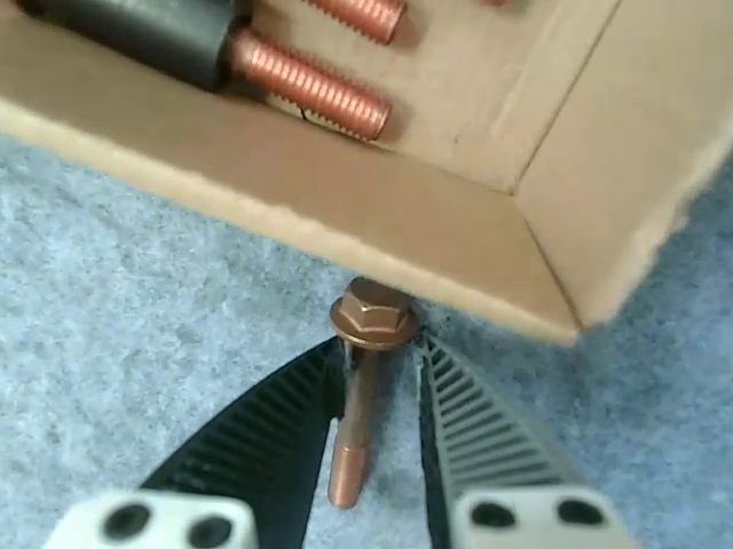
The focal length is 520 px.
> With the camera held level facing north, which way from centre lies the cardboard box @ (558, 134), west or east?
east
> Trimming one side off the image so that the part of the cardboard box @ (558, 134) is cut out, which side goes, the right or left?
right
